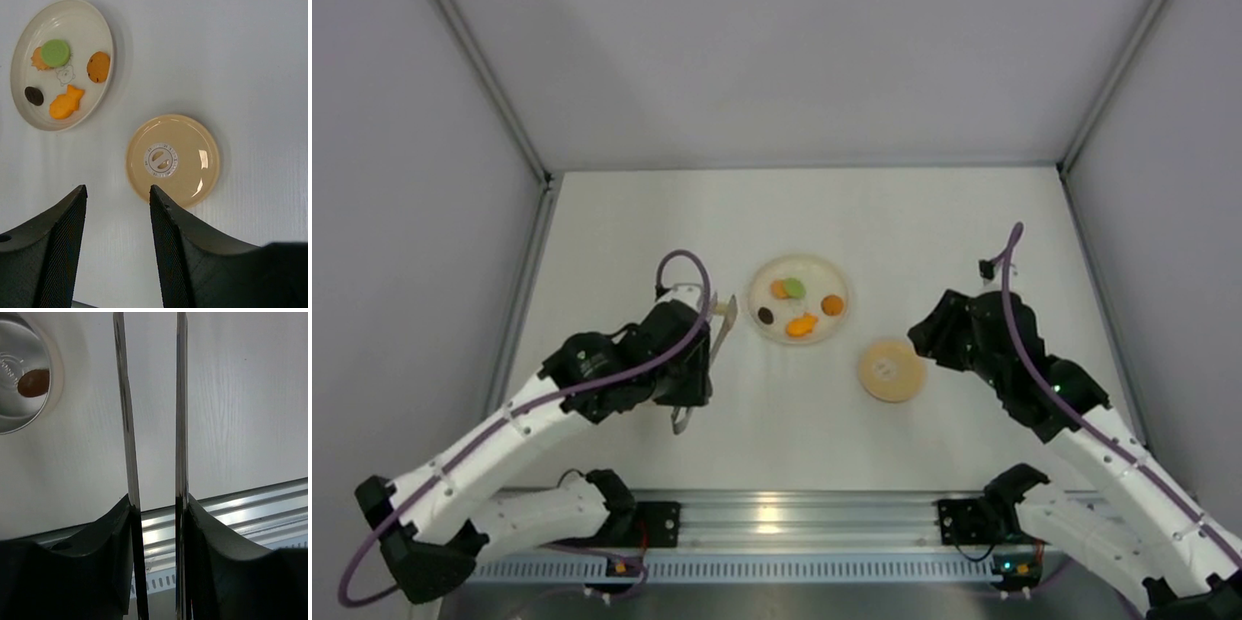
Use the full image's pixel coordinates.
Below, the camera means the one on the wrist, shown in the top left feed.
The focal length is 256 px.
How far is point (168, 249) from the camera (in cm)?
8.8
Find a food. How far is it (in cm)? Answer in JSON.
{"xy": [66, 104], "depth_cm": 37.4}
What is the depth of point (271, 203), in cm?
26.6
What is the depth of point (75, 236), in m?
0.111
